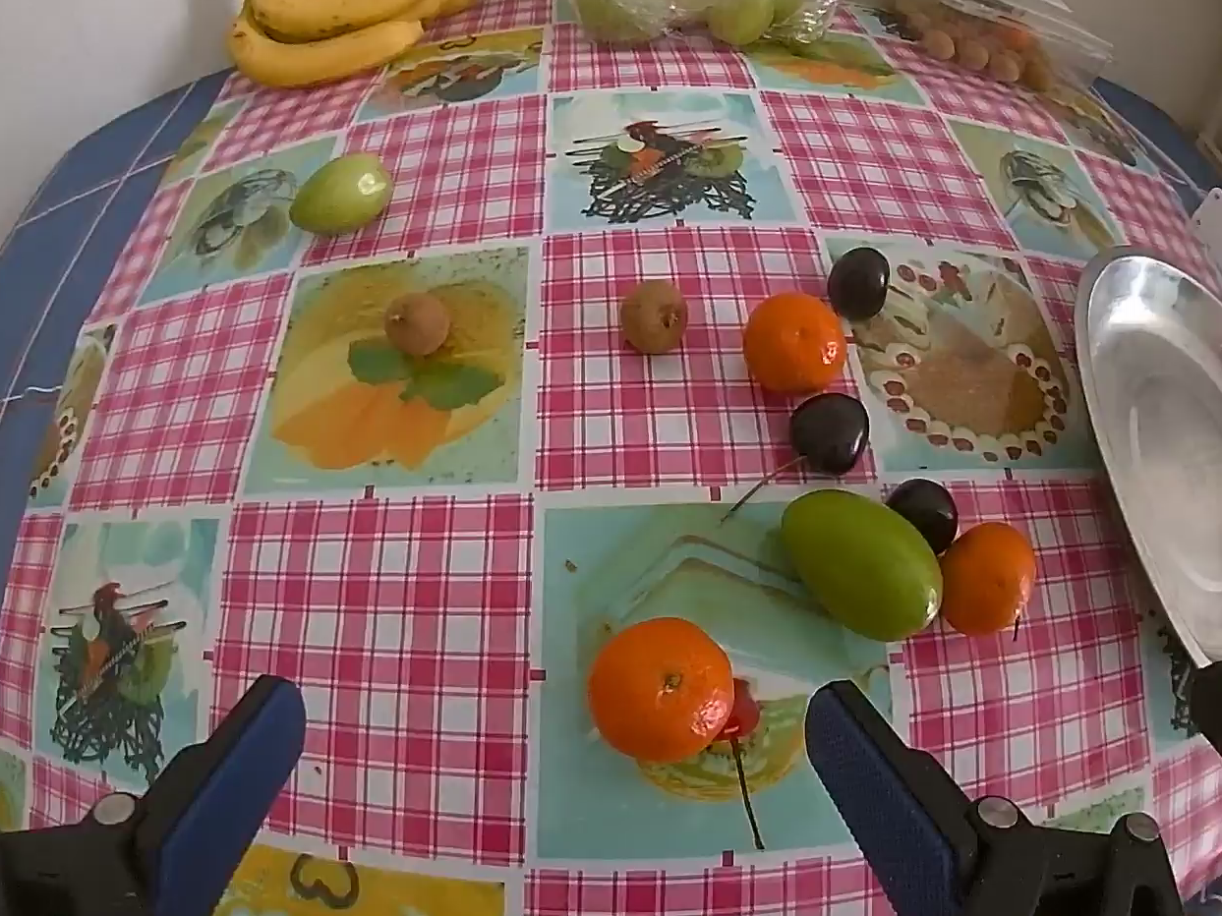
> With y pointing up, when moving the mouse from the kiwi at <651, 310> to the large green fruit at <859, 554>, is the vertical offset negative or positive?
Negative.
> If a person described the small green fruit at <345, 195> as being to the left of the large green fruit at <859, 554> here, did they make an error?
No.
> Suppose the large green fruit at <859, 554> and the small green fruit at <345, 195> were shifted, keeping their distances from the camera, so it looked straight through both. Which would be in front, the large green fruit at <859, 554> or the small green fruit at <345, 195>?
The large green fruit.
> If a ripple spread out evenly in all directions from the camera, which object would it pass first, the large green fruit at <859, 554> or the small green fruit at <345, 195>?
The large green fruit.
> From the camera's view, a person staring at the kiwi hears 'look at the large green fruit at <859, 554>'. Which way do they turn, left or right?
Right.
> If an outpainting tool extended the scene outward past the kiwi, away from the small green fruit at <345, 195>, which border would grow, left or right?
Right.
